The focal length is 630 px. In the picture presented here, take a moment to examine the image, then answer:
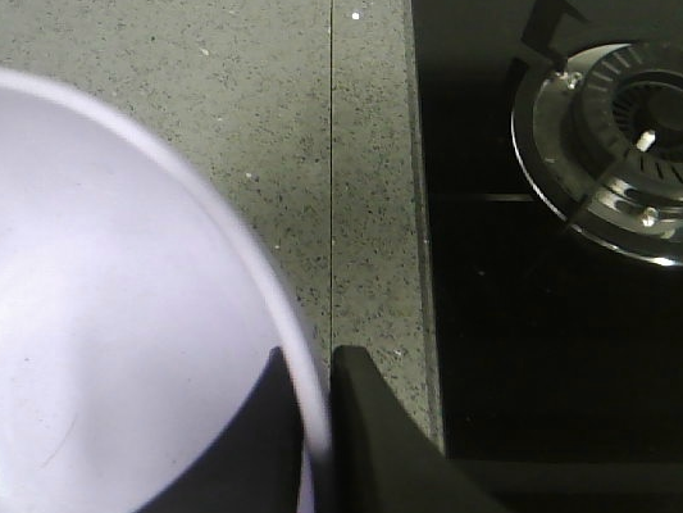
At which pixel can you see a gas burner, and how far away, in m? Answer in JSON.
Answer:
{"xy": [650, 140], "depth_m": 0.394}

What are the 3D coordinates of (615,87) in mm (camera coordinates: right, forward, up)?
(173, 405, 107)

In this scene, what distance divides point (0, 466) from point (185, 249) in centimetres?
7.0

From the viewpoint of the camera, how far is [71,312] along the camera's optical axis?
5.95 inches

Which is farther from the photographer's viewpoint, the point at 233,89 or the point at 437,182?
the point at 233,89

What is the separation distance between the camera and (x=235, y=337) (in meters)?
0.14

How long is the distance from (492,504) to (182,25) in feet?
1.53

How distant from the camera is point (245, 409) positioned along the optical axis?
92mm

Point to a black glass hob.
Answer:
(551, 269)

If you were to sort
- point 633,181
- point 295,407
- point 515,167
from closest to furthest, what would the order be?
point 295,407 → point 633,181 → point 515,167

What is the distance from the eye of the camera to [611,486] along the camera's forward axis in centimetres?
33.2

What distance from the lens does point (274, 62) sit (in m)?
0.46

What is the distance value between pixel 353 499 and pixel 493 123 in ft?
1.26

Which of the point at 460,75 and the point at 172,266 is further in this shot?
the point at 460,75

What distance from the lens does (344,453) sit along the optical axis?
92mm

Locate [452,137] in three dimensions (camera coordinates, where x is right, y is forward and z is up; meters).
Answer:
(0.075, 0.427, 0.080)

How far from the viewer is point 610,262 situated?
388 mm

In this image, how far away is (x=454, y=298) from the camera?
376 millimetres

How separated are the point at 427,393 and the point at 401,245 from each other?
3.61 inches
